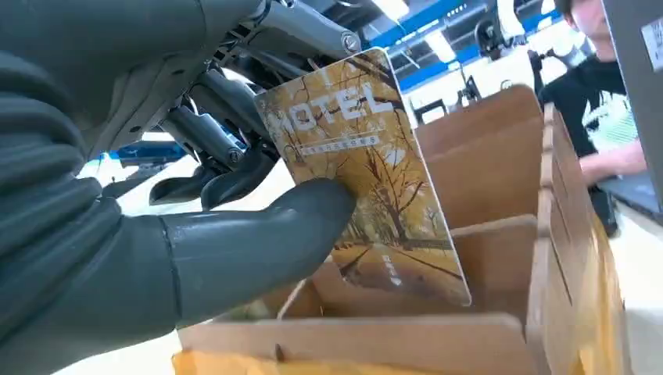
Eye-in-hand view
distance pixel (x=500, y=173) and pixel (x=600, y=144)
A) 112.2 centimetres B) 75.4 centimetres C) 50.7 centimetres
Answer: B) 75.4 centimetres
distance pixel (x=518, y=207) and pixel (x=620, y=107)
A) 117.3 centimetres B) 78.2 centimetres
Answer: B) 78.2 centimetres
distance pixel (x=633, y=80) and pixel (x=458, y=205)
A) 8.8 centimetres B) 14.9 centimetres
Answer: B) 14.9 centimetres
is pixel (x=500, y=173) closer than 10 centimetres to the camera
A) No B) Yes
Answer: A) No
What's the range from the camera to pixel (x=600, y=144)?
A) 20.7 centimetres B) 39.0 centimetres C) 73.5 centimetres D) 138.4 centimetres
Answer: C) 73.5 centimetres
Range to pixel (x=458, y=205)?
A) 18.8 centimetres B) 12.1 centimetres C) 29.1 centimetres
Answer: A) 18.8 centimetres
